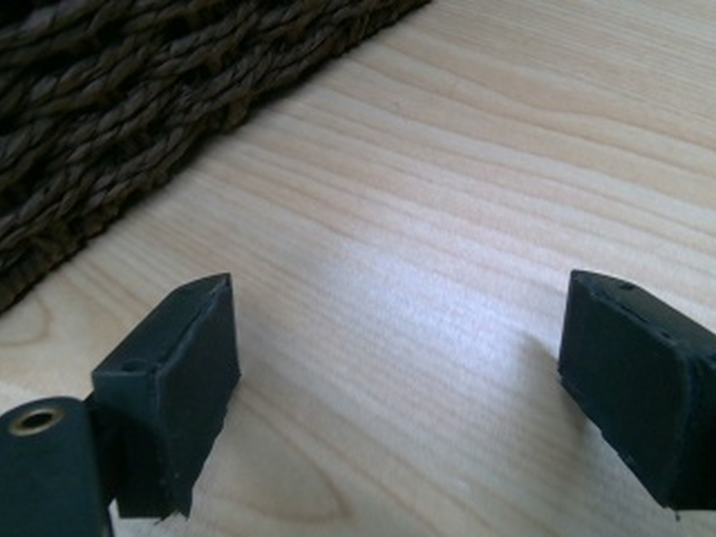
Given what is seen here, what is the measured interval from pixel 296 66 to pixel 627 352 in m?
0.116

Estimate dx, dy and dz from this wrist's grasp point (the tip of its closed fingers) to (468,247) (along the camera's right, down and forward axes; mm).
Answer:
(19, -12, 13)

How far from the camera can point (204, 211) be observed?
0.131 metres

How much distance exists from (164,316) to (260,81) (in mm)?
86

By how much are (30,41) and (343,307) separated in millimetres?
81

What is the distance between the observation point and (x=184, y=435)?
0.220 ft

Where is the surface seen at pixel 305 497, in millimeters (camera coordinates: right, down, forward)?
(-10, 45, 96)

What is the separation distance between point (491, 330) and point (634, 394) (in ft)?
0.143

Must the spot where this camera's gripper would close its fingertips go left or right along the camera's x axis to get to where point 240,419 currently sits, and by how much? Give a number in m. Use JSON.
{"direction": "left", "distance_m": 0.034}

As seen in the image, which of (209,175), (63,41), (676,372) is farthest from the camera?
(209,175)

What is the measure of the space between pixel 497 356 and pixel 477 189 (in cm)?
4.9

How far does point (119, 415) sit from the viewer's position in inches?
2.43

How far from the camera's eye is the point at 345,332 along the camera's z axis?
113 mm

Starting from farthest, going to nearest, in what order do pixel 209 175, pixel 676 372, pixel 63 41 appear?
pixel 209 175, pixel 63 41, pixel 676 372

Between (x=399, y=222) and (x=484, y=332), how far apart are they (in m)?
0.036

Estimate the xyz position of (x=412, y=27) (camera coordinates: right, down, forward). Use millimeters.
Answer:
(20, -85, 171)

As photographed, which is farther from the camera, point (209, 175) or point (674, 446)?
point (209, 175)

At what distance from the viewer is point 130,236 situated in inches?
4.98

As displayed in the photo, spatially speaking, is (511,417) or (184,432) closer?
(184,432)

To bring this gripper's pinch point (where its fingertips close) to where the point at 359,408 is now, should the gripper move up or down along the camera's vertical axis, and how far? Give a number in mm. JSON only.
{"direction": "down", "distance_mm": 24}

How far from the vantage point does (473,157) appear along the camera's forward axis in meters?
0.141

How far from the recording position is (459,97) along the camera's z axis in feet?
0.504

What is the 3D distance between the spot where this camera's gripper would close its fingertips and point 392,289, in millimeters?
7

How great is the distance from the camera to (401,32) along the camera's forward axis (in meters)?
0.170

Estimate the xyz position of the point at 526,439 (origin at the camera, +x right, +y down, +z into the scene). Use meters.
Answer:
(0.035, 0.036, 0.101)

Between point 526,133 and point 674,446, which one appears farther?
point 526,133

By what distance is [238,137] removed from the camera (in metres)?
0.144
